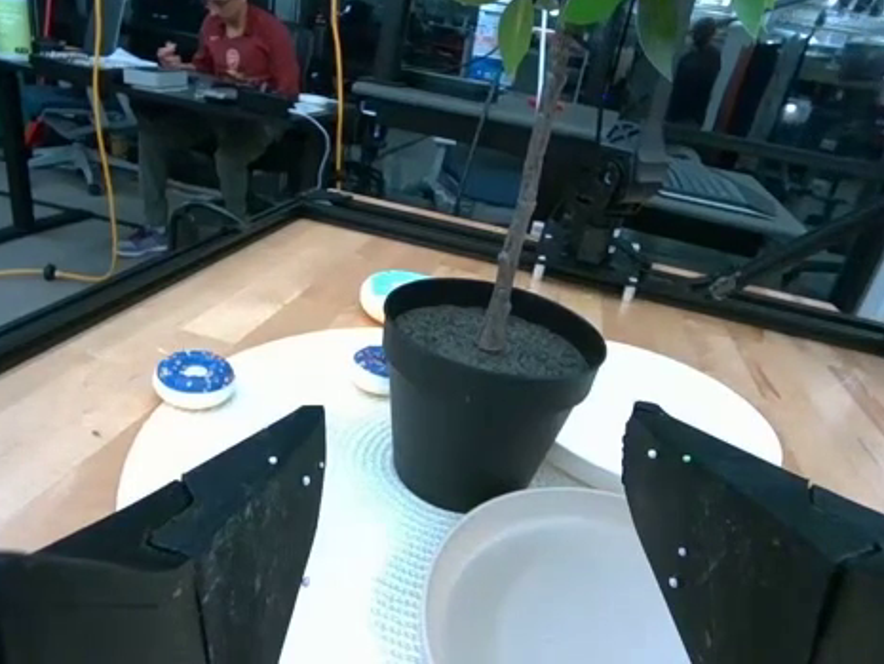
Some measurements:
Is the white plate seen at 540,594 within a radius of 35 cm around the gripper fingertips?
Yes.

Is the blue-iced donut seen at 194,375 within a radius of 69 cm around the gripper fingertips?
Yes.

Is the matte black round pot seen at 478,419 within a radius of 46 cm around the gripper fingertips?
Yes.

